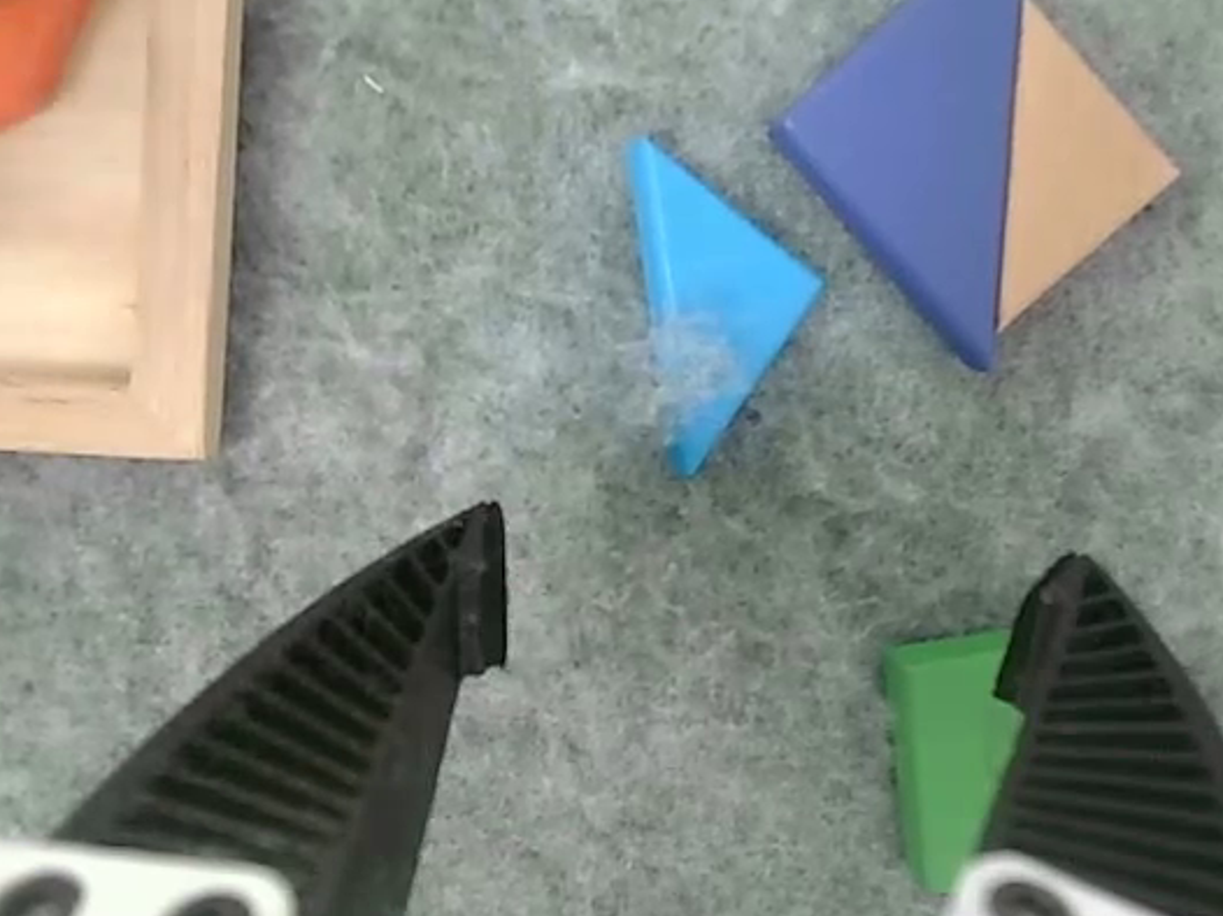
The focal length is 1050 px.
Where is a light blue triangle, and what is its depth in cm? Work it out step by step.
Position in the image: (707, 291)
Edge pixels: (647, 308), (820, 286)
Size in pixels = √((820 - 647)² + (308 - 286)²) = 174 px
Real size ≈ 2.5 cm
Distance from the camera = focal length × real size / size in pixels = 1050 × 2.5 / 174 = 15.1 cm
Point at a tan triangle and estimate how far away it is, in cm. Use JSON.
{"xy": [1066, 163], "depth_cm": 14.9}
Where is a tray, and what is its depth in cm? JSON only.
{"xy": [196, 163], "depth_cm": 14.0}
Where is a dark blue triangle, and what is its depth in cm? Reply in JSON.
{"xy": [931, 126], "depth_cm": 14.8}
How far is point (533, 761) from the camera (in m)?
0.157
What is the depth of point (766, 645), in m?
0.158
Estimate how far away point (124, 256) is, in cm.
14.7
